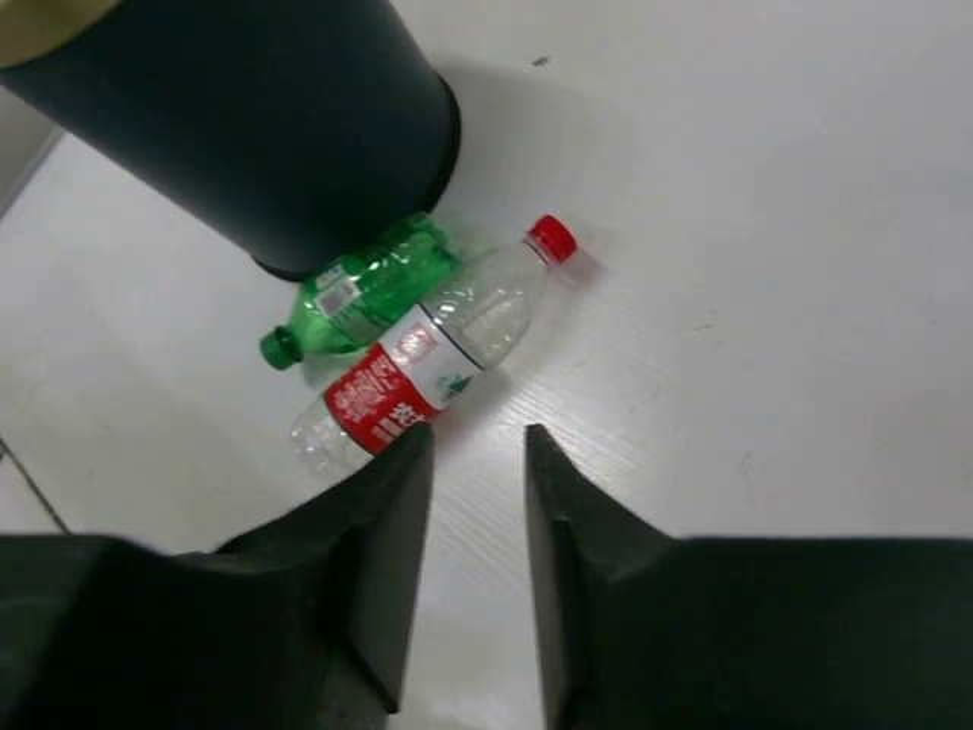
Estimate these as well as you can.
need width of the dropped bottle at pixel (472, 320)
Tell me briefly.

The dropped bottle at pixel (472, 320) is roughly 6.0 cm across.

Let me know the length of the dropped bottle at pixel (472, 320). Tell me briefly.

The longest measurement of the dropped bottle at pixel (472, 320) is around 22.5 cm.

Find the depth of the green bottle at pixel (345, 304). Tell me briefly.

The estimated depth of the green bottle at pixel (345, 304) from the camera is 40.9 cm.

